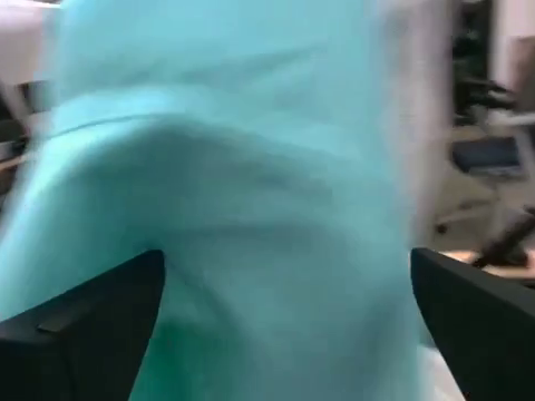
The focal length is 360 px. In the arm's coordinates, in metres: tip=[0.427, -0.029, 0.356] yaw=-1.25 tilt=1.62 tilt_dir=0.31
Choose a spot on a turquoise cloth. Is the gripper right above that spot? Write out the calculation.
Turquoise cloth: pixel (235, 201)
Spot straight below the gripper: (292, 267)
Gap right in the picture ≈ -0.015 m
Gap up in the picture ≈ 0.004 m
Picture right, in the arm's axes = (cos(yaw), sin(yaw)) = (cos(-1.25), sin(-1.25)) = (0.315, -0.949)
Picture up, in the arm's axes = (-sin(yaw), cos(yaw)) = (0.949, 0.315)
Move = gap right × picture right + gap up × picture up = -0.015 × (0.315, -0.949) + 0.004 × (0.949, 0.315) = (-0.001, 0.015) m
Goal = tip + move = (0.427, -0.029) + (-0.001, 0.015) = (0.426, -0.014) m
Length of the move = √((-0.001)² + 0.015²) = 0.015 m
Lined up (within 0.02 m)? 0.015 < 0.02, so yes
